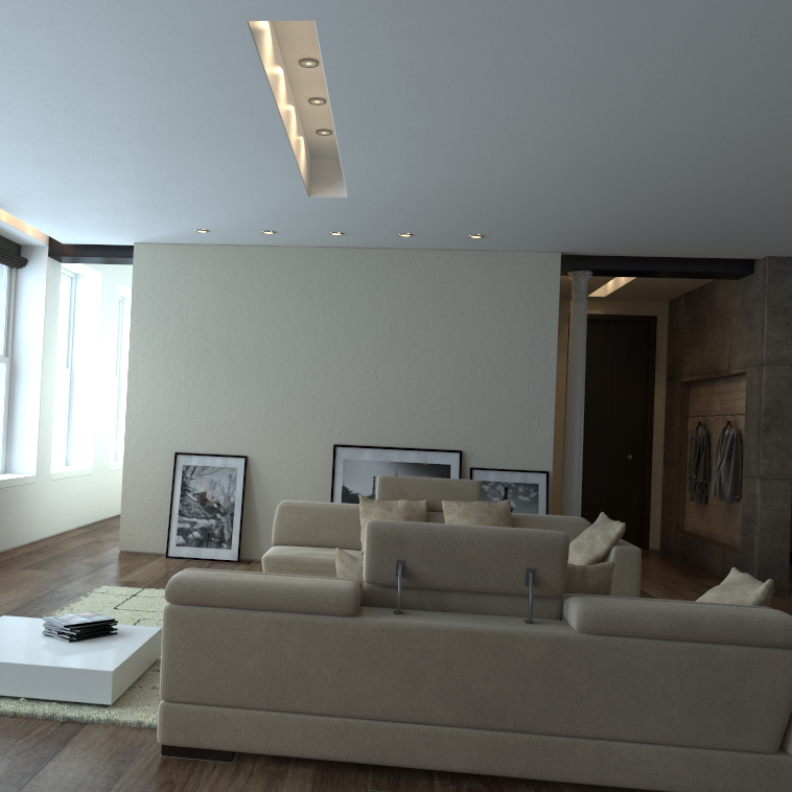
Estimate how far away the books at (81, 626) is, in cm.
475.5
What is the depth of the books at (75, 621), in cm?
477.2
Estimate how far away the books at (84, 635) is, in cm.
475.4
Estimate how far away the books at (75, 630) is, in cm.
477.2
